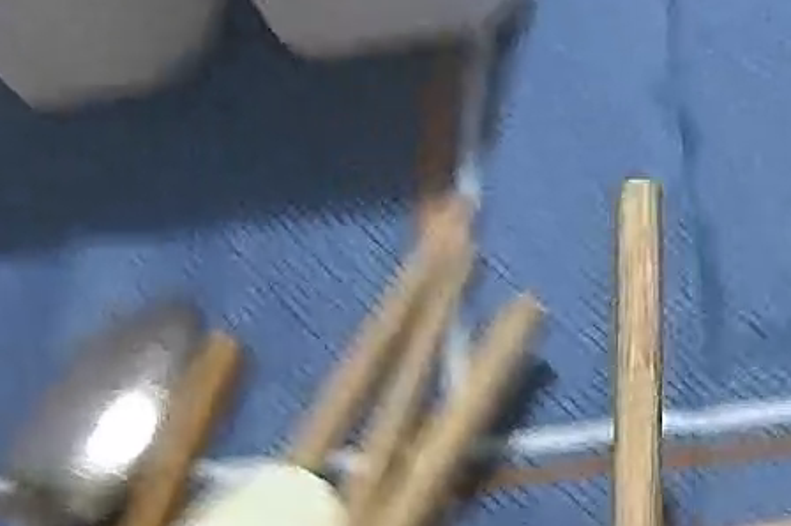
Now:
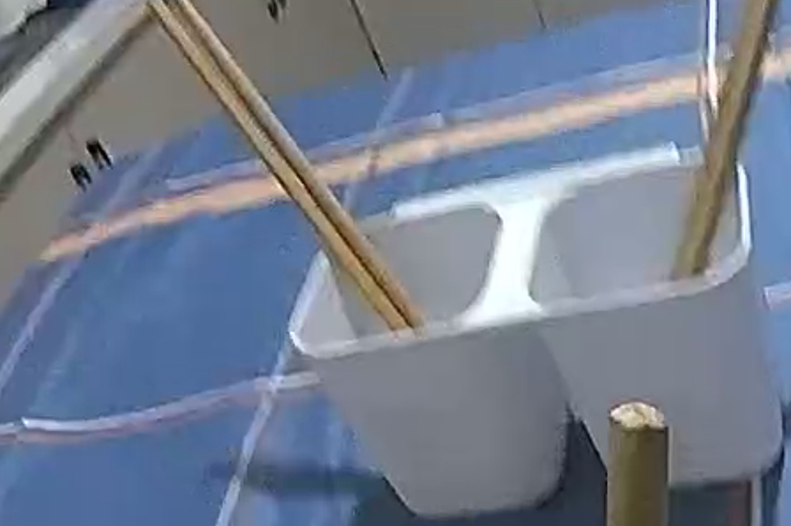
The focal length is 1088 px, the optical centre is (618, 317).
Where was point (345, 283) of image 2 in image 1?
out of view
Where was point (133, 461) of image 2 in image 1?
out of view
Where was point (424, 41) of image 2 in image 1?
out of view
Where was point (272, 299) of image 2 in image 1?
out of view
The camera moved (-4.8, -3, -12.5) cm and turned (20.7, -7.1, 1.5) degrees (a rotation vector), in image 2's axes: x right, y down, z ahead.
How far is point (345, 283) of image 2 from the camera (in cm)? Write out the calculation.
In image 1: out of view, so can't triangulate
Depth ≈ 38.5 cm
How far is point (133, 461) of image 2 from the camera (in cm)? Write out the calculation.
In image 1: out of view, so can't triangulate
Depth ≈ 47.9 cm
